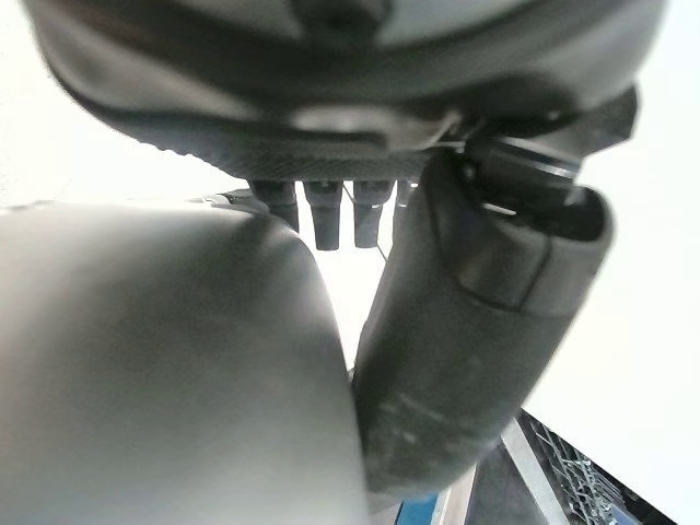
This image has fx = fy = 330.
the surface at (364, 117) ↔ the surface at (77, 275) distance:
5.7 cm
z offset the surface at (651, 126) from the surface at (163, 364):
8.2 cm
the surface at (149, 270) distance from lens:
6.4 cm
depth of the surface at (576, 66):
3.9 cm
the surface at (364, 117) depth estimate:
5.2 cm
estimated depth of the surface at (77, 275):
5.9 cm
camera-to-surface at (362, 420) distance:
6.6 cm
